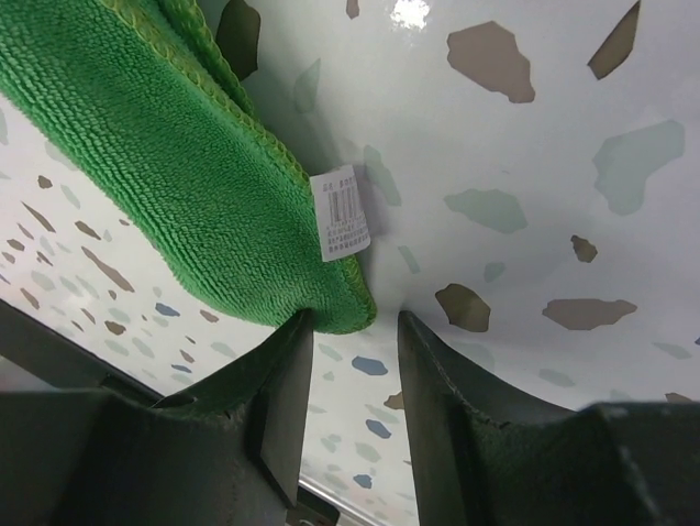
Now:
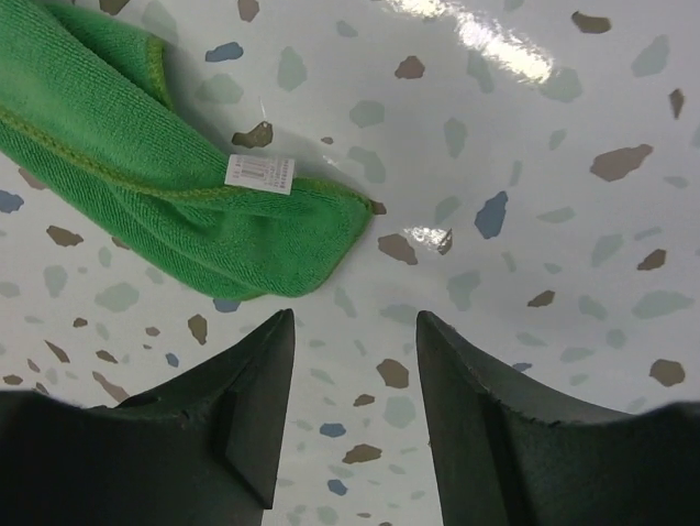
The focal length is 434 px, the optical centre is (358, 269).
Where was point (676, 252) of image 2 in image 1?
out of view
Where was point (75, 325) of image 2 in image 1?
[41, 185]
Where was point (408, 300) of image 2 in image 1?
[503, 183]
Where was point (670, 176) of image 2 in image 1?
out of view
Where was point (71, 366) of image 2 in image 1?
[60, 238]
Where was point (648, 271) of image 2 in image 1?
out of view
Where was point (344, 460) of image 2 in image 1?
[387, 403]
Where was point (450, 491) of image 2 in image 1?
on the gripper
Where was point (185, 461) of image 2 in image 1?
on the gripper
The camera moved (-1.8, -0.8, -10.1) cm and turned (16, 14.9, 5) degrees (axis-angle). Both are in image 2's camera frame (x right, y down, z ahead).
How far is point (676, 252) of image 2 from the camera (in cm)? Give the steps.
Same point in image 1: out of view, so can't triangulate
Estimated depth ≈ 18.6 cm
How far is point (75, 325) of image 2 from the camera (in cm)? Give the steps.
Same point in image 1: (41, 185)
Lens distortion: small
With the camera's turn undone = (41, 185) rotated by (-16, -14.9, -5) degrees = (-177, 343)
Shift in x = -177 - 75 = -252 px
Pixels from centre = -177 - 358 = -535 px
Depth = (focal length × move right - pixels from centre × move ahead) / shift = (434 × (-1.8) - (-535) × (-10.1)) / (-252) = (-781.2 - 5403.5) / (-252) = -6184.7 / (-252) = 24.5 cm
